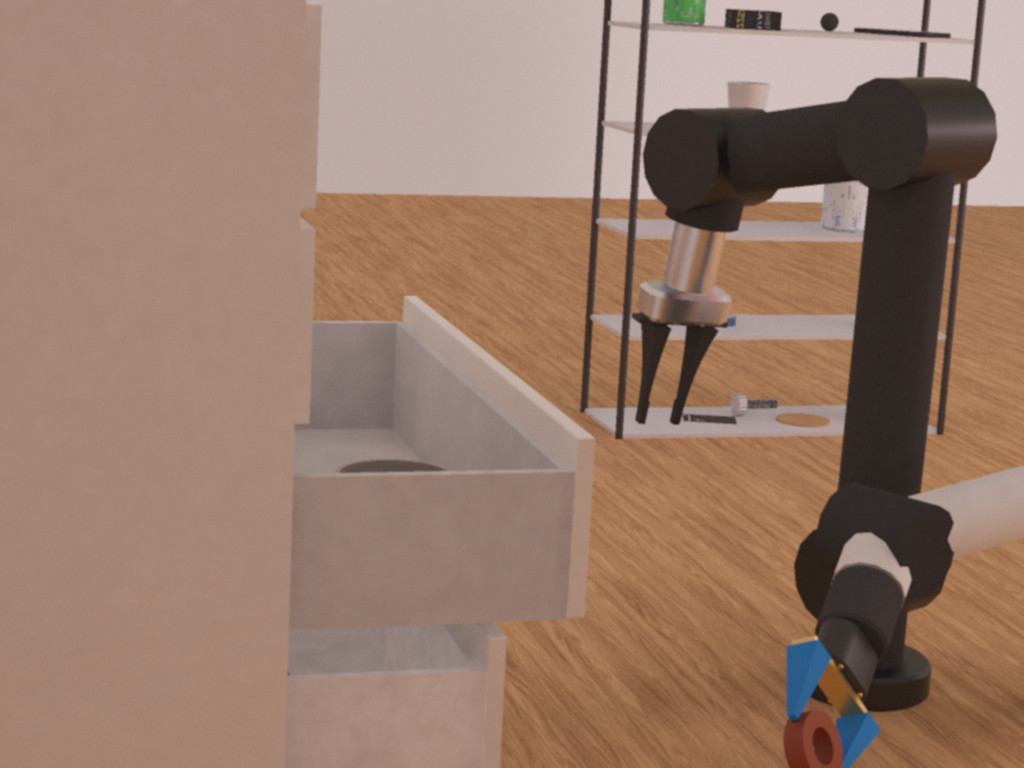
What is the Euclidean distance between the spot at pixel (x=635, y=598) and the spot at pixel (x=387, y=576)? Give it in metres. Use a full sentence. In the real scene, the spot at pixel (x=635, y=598) and the spot at pixel (x=387, y=576) are separated by 1.03 m, point to point.
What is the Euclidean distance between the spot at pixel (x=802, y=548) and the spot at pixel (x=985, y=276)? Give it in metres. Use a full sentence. In the real scene, the spot at pixel (x=802, y=548) and the spot at pixel (x=985, y=276) are separated by 3.17 m, point to point.
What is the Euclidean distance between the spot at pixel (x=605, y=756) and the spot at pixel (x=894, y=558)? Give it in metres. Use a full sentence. In the real scene, the spot at pixel (x=605, y=756) and the spot at pixel (x=894, y=558) are separated by 0.32 m, point to point.
